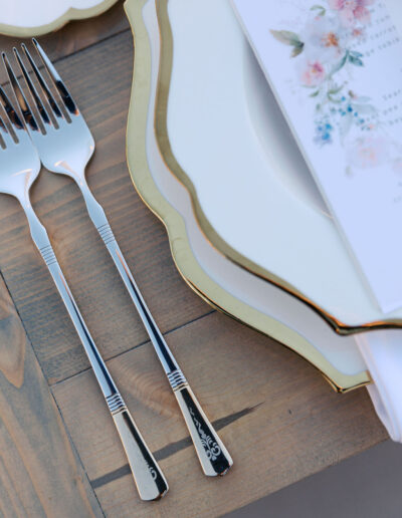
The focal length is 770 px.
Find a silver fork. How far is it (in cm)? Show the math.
Position in the image: (72, 163)
Endpoints: (15, 48), (220, 473)
Size in pixels = √((220 − 15)² + (473 − 48)²) = 472 px
Physical size ≈ 19.8 cm
Distance = focal length × physical size / size in pixels = 770 × 19.8 / 472 = 32.3 cm
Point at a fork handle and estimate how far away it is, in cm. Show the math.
Position in the image: (109, 389)
Endpoints: (22, 204), (157, 497)
Size in pixels = √((157 − 22)² + (497 − 204)²) = 323 px
Physical size ≈ 12.8 cm
Distance = focal length × physical size / size in pixels = 770 × 12.8 / 323 = 30.5 cm
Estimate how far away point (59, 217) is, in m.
0.327
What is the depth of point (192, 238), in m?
0.297
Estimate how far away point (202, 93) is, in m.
0.297
